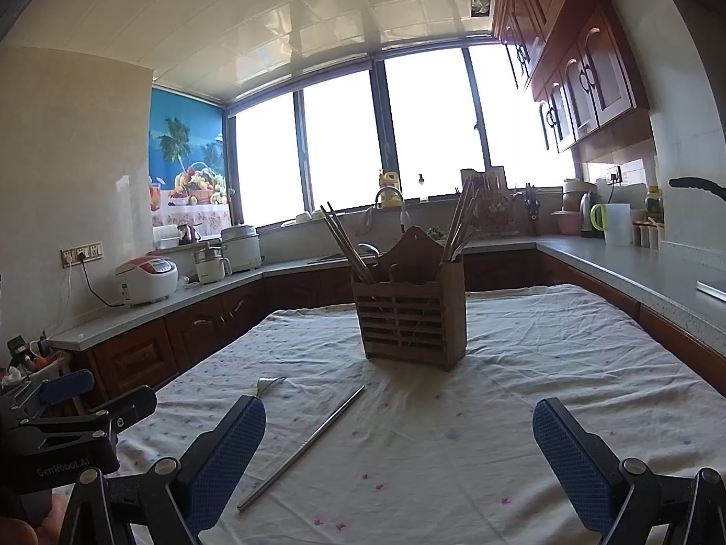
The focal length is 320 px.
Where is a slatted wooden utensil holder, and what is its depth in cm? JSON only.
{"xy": [411, 314], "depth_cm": 41.7}
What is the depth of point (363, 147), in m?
2.105
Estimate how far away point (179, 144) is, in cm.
168.2
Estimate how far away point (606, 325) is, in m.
0.440
